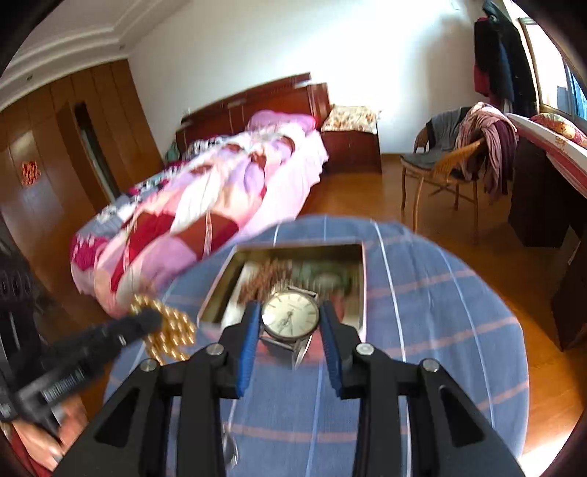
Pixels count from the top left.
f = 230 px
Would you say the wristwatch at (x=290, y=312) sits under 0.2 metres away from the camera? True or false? true
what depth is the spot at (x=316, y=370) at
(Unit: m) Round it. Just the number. 0.2
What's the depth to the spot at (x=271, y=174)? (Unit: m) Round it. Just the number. 1.1
